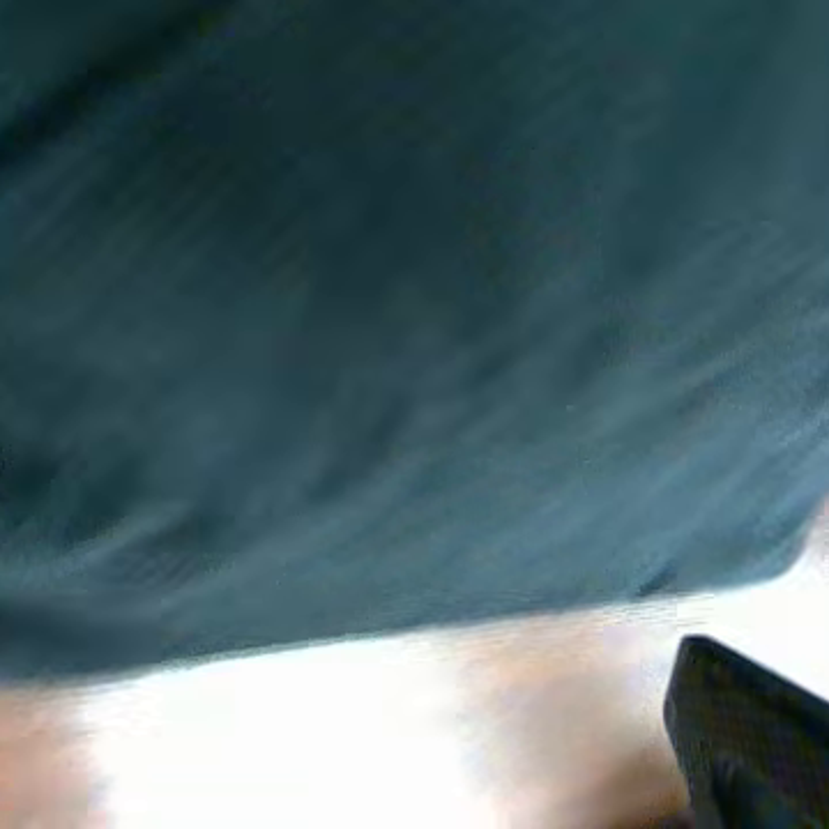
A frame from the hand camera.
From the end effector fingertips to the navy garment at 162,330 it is 48 mm.
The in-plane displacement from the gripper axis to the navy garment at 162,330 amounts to 15 mm left and 45 mm up.
